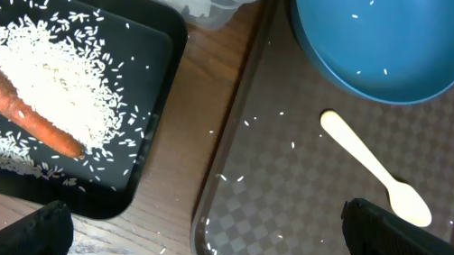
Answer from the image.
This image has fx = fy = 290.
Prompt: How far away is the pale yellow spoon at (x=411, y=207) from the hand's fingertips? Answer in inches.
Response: I estimate 12.5 inches.

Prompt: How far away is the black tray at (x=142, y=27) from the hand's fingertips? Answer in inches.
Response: I estimate 9.1 inches.

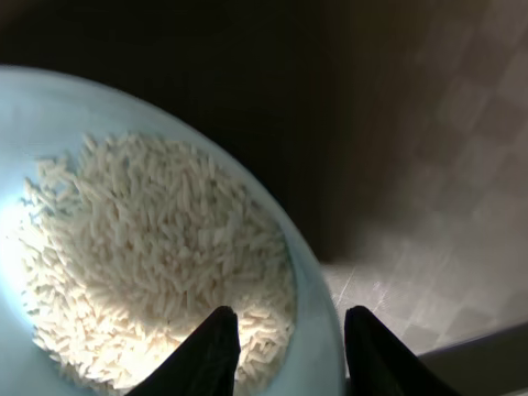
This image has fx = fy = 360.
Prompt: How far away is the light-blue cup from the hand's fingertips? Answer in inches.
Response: I estimate 3.4 inches.

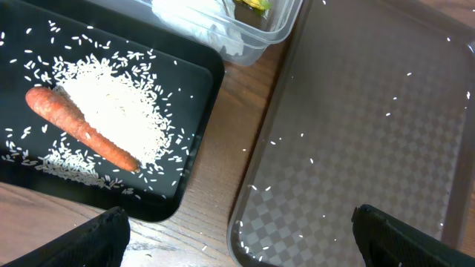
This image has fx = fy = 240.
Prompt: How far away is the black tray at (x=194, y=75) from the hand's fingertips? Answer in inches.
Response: I estimate 8.8 inches.

